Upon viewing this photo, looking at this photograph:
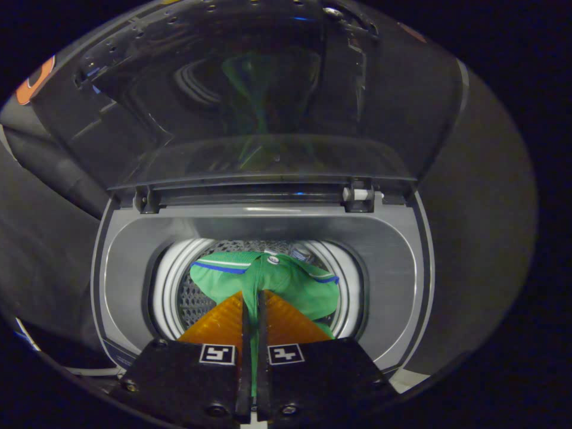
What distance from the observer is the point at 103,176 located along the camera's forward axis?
0.453ft

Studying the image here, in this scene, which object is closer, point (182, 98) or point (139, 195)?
point (182, 98)

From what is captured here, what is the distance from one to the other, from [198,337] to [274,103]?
16.4 cm

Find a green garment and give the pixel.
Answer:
(287, 286)

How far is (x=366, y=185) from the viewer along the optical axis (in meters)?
0.187

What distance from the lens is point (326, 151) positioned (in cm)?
15.3

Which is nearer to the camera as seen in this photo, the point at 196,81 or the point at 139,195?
the point at 196,81

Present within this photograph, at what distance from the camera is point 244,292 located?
134 mm

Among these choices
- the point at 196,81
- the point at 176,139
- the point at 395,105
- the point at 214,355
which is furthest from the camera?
the point at 176,139

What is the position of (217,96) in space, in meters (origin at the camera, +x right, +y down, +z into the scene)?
(-0.039, -0.088, 0.098)

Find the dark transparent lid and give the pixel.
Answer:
(257, 101)

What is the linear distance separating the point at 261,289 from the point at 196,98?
16.5cm

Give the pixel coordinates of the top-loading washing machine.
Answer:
(394, 261)

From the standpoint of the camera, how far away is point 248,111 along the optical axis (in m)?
0.114

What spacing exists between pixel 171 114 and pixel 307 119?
0.096 metres

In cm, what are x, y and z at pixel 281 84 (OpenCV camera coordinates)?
(0.1, -9.3, 9.6)

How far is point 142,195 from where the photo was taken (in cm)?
17.5

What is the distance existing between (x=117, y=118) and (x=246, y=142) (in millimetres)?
108

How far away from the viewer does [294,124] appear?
0.127 meters

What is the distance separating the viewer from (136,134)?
10.8cm
